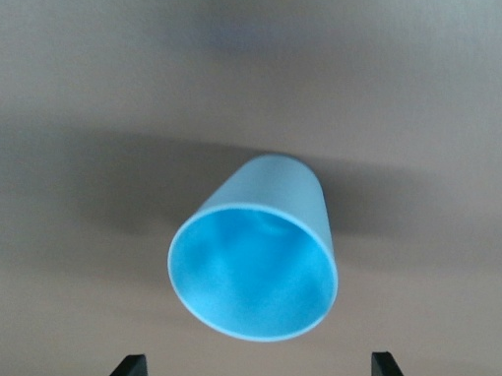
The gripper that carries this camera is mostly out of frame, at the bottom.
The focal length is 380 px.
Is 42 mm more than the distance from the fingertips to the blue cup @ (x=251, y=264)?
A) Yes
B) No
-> B)
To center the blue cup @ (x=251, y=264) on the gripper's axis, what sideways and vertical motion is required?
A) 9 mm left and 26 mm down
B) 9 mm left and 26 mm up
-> B)
